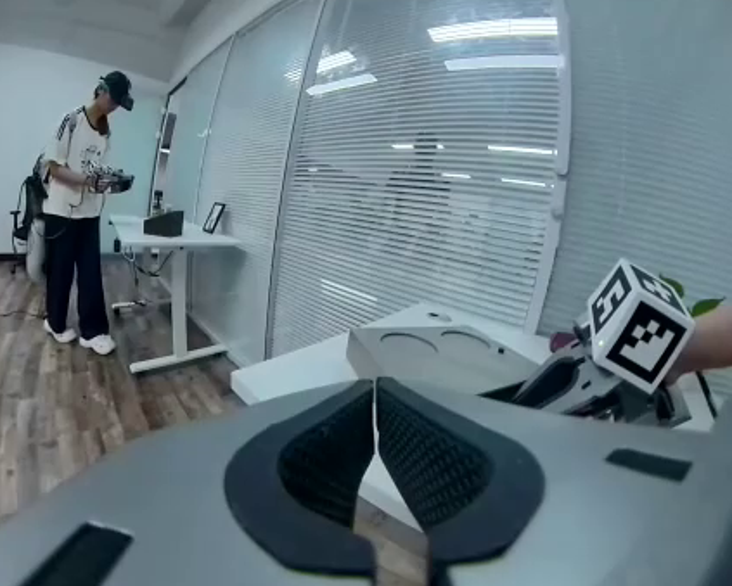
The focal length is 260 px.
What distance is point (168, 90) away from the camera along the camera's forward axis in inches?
91.40

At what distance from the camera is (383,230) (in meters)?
0.862

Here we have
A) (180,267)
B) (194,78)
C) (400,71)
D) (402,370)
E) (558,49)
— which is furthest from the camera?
(194,78)

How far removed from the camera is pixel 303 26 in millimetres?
968

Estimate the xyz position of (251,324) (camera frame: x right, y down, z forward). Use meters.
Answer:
(-0.631, 0.182, 1.395)

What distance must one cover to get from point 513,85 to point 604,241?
20.12 inches

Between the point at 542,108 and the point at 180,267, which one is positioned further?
the point at 180,267

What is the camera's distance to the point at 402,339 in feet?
1.239

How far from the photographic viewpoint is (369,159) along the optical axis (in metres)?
0.857

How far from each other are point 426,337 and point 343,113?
95.3cm

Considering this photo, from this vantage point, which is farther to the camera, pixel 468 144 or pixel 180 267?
pixel 180 267

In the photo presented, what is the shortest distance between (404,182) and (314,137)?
1.677 feet

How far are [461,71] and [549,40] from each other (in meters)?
0.298

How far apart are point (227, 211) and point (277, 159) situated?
548mm

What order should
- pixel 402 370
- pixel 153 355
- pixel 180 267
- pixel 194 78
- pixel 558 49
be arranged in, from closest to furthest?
pixel 402 370 < pixel 558 49 < pixel 180 267 < pixel 153 355 < pixel 194 78

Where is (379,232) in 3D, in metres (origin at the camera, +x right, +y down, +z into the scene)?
(0.047, -0.207, 0.871)

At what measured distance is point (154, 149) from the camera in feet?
8.438

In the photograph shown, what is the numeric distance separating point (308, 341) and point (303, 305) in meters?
0.163

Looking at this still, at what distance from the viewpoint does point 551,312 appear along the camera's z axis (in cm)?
61.0

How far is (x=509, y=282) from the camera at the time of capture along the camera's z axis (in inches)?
25.90

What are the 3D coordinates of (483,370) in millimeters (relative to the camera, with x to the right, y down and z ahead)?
(146, 101, 309)

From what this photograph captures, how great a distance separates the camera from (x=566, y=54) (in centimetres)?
43.5

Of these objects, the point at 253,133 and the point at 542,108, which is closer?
the point at 542,108
